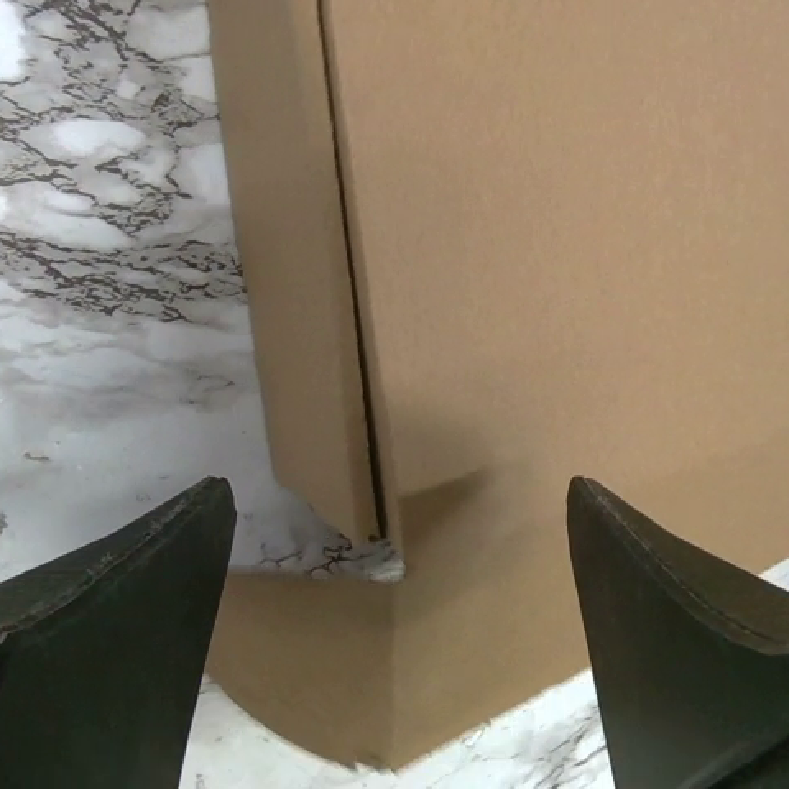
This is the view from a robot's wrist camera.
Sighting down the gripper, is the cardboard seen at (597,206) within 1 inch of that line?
No.
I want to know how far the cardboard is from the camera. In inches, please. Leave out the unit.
6.0
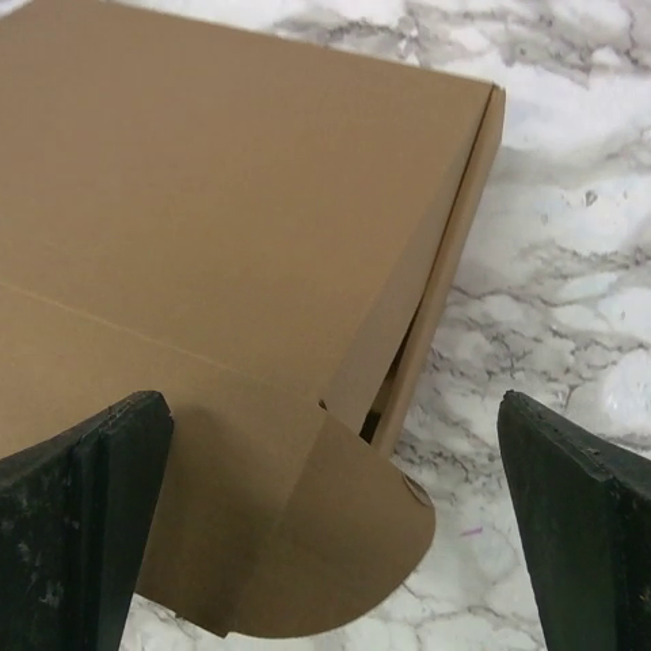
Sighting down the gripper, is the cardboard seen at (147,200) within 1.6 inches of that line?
No.
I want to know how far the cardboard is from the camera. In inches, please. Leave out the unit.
8.2
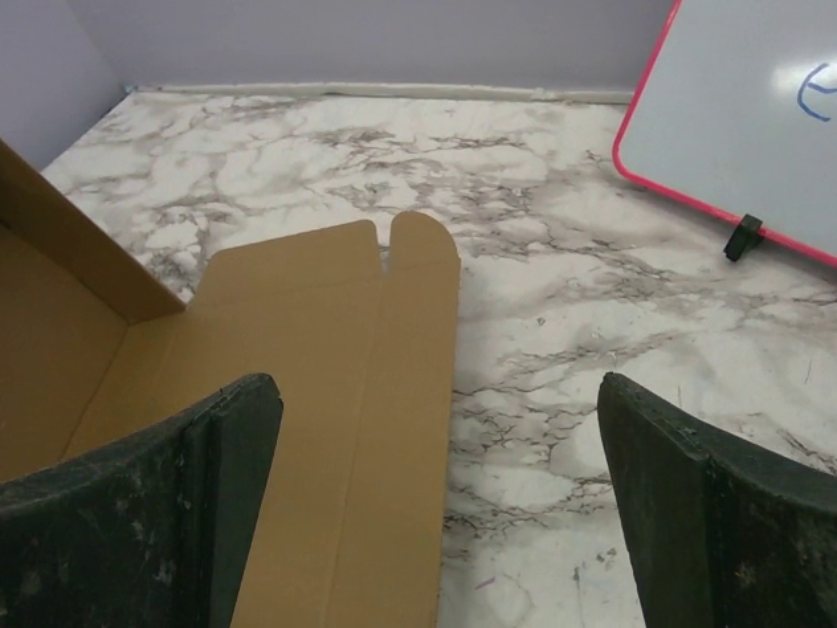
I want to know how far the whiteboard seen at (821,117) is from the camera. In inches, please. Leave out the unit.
15.1
